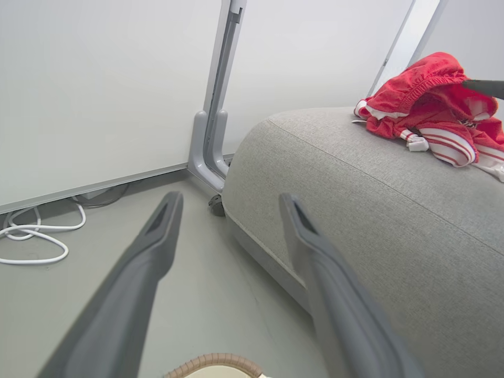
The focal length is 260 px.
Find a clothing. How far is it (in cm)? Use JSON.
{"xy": [429, 100], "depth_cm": 39.3}
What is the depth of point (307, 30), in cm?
82.1
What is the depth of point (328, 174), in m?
0.382
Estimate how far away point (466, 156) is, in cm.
36.4
